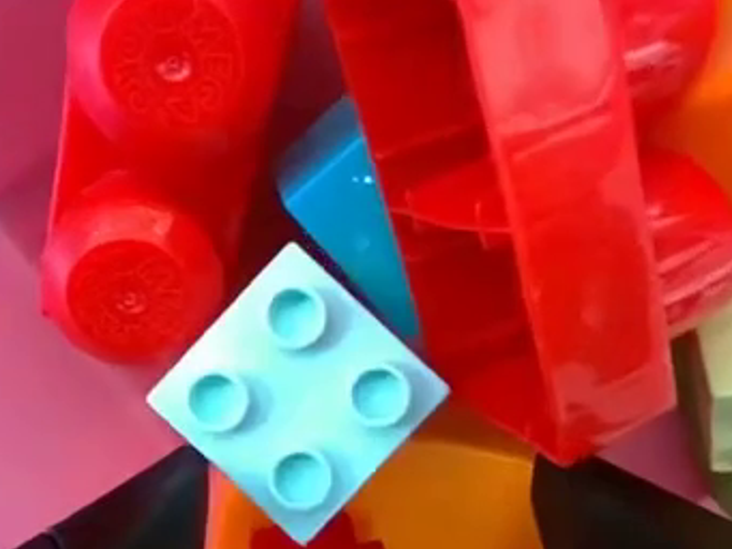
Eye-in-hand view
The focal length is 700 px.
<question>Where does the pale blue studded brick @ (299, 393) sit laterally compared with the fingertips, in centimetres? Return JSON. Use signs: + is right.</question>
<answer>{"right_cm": -1.2}</answer>
